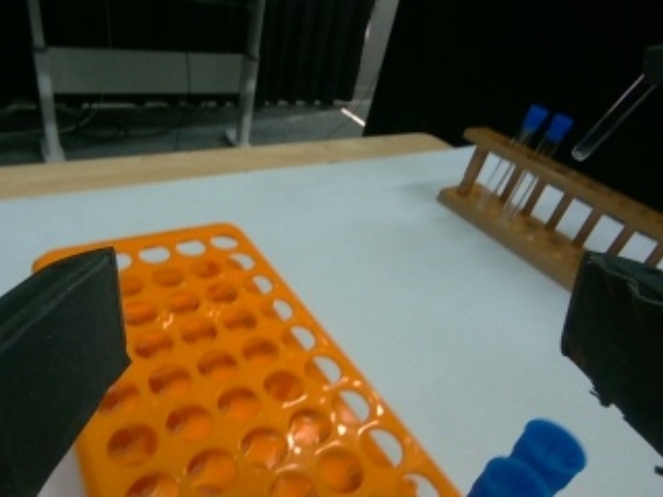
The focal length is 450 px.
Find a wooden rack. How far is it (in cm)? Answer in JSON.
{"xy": [552, 249], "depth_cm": 43.5}
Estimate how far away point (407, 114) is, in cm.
146.4
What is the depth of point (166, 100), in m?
2.22
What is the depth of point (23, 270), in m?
0.30
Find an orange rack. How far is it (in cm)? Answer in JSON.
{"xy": [243, 413], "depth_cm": 19.2}
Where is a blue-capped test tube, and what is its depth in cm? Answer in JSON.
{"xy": [537, 114], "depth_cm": 41.0}
